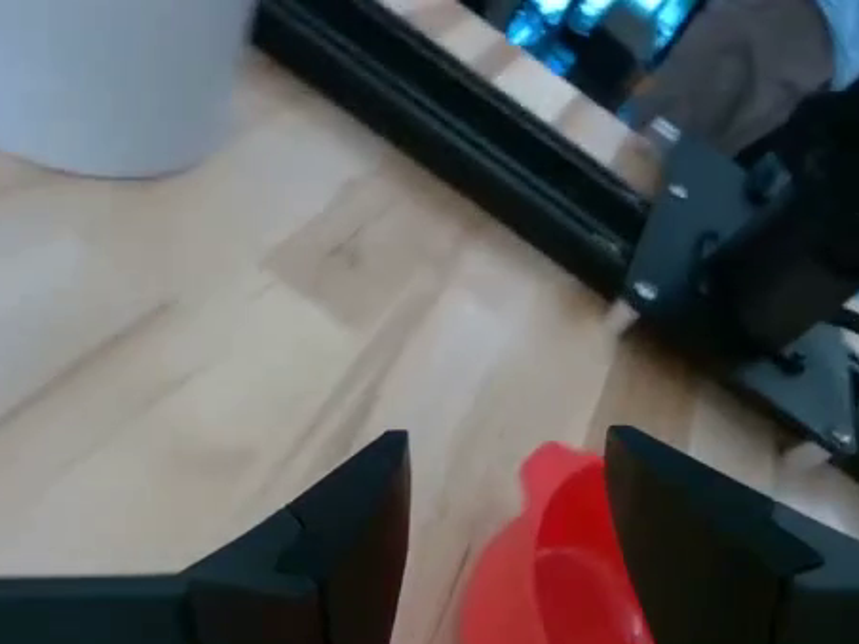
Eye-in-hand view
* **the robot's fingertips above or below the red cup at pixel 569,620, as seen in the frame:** above
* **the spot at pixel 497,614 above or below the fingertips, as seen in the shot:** below
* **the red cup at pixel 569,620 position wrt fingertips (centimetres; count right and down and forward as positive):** [2.4, 7.8, 4.2]
